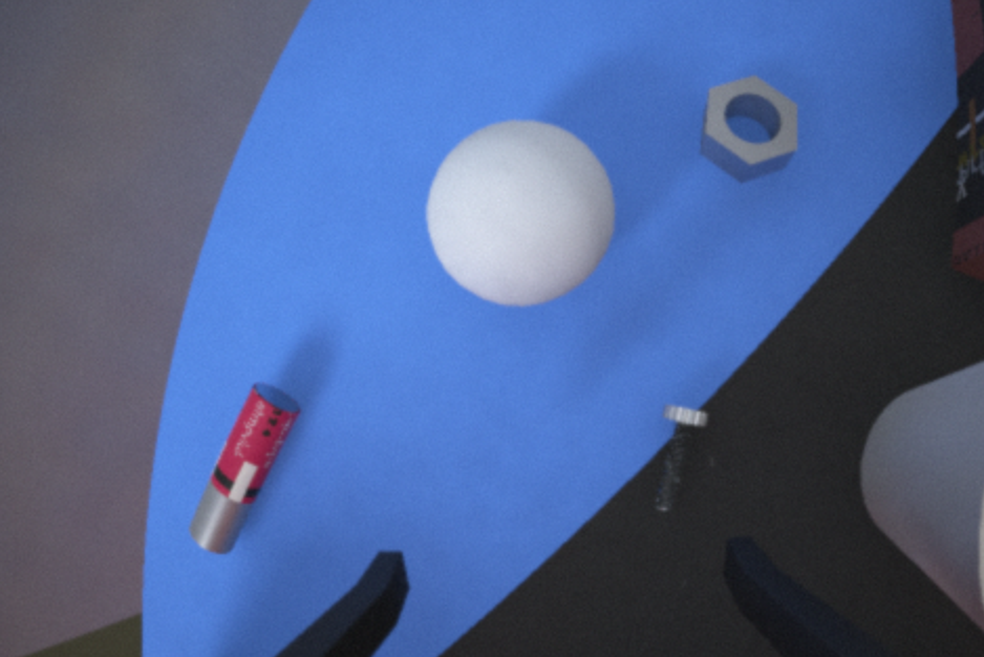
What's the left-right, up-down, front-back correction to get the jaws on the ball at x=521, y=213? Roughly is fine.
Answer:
1 cm to the left / 9 cm up / 2 cm forward
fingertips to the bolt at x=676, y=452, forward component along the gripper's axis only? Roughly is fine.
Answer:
roughly 4 cm
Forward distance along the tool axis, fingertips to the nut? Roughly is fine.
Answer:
roughly 7 cm
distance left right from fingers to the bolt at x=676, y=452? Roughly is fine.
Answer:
4 cm to the right
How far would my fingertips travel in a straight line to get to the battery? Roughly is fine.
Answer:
roughly 13 cm
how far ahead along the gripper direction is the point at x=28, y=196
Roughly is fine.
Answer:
roughly 13 cm
